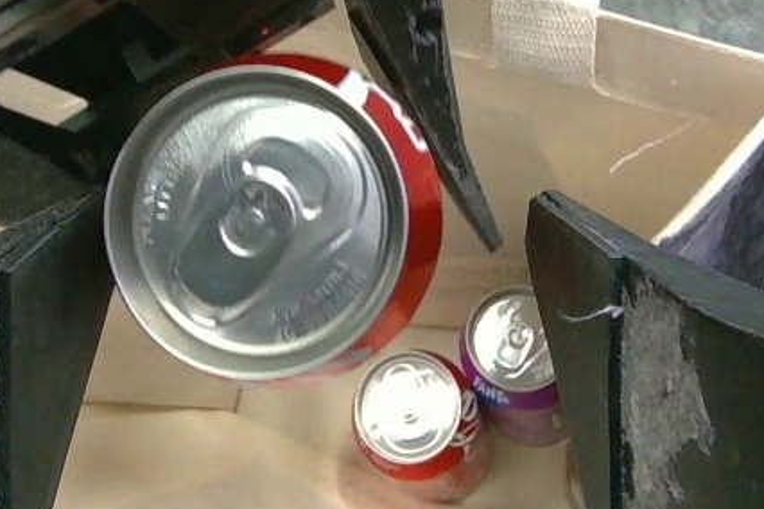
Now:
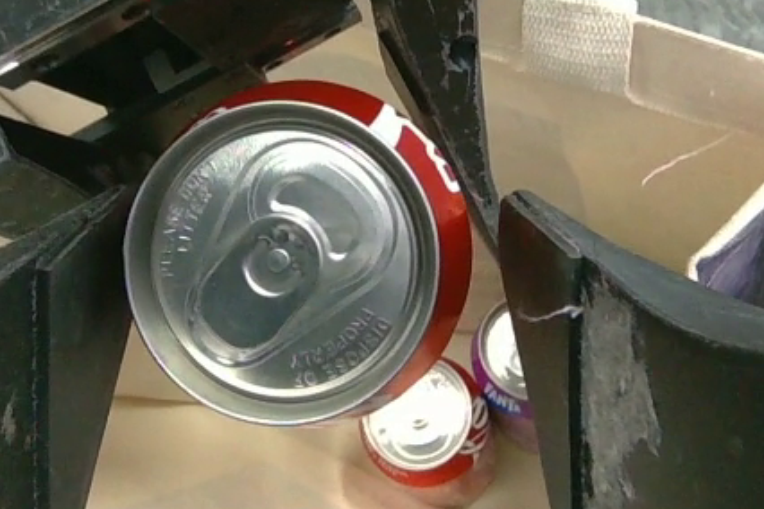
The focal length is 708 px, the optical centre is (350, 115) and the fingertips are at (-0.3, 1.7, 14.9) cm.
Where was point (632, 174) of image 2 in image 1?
[602, 163]
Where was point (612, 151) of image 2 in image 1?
[582, 141]
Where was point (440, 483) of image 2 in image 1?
[432, 475]
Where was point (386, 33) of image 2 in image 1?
[355, 12]
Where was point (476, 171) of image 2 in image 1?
[449, 142]
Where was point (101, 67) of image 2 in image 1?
[80, 60]
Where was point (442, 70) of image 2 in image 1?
[409, 43]
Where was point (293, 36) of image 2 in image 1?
[267, 23]
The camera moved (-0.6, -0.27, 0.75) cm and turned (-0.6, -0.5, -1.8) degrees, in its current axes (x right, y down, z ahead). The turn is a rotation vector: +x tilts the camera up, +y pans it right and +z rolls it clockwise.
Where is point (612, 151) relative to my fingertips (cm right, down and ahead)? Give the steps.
Match in image 1: (582, 141)
Lens distortion: small
With the camera's turn undone = (582, 141) rotated by (0.6, 0.5, 1.8) degrees = (588, 141)
Disparity in x = 588 - 612 = -24 px
Pixels from centre = 588 - 350 = 238 px
Depth = (focal length · move right - pixels from centre · move ahead) / disparity = (708 · (-0.6) - 238 · 0.75) / (-24) = (-424.8 - 178.5) / (-24) = -603.3 / (-24) = 25.1 cm
Right of the camera = (x - centre x) · depth / focal length = (612 - 350) · 25.1 / 708 = 9.3 cm
Down from the camera = (y - centre y) · depth / focal length = (151 - 115) · 25.1 / 708 = 1.3 cm
From the fingertips = (right, down, depth) - fingertips = (9.3, 1.3, 25.1) - (-0.3, 1.7, 14.9) = (9.6, -0.4, 10.2) cm
Between the fingers? no
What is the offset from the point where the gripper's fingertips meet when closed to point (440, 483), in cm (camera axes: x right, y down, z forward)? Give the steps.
Match in image 1: (432, 475)
Lens distortion: small
With the camera's turn undone = (432, 475) rotated by (0.6, 0.5, 1.8) degrees = (427, 469)
Disparity in y = 469 - 483 = -14 px
Pixels from centre = 469 - 115 = 354 px
Depth = (focal length · move down - pixels from centre · move ahead) / disparity = (708 · (-0.27) - 354 · 0.75) / (-14) = (-191.16 - 265.5) / (-14) = -456.66 / (-14) = 32.6 cm
Right of the camera ≈ 4.2 cm
Down from the camera ≈ 17.1 cm
From the fingertips = (right, down, depth) - fingertips = (4.2, 17.1, 32.6) - (-0.3, 1.7, 14.9) = (4.5, 15.4, 17.7) cm
Between the fingers? no
